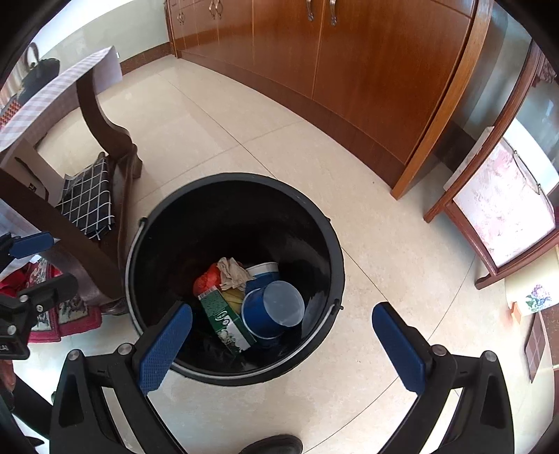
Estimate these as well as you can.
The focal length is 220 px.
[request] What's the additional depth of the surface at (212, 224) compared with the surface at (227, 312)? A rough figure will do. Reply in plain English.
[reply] Along the viewing axis, the surface at (212, 224) lies beyond the surface at (227, 312) by 0.04 m.
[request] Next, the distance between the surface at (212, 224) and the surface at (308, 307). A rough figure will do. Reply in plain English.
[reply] As the crow flies, the surface at (212, 224) to the surface at (308, 307) is 0.19 m.
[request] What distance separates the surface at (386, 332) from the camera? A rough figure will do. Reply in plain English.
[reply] The camera is separated from the surface at (386, 332) by 0.09 m.
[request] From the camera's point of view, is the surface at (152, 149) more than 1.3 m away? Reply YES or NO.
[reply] NO
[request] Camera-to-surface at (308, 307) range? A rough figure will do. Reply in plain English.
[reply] The estimated depth of the surface at (308, 307) from the camera is 0.29 m.
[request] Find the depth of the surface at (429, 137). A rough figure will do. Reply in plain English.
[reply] The camera is separated from the surface at (429, 137) by 0.36 m.
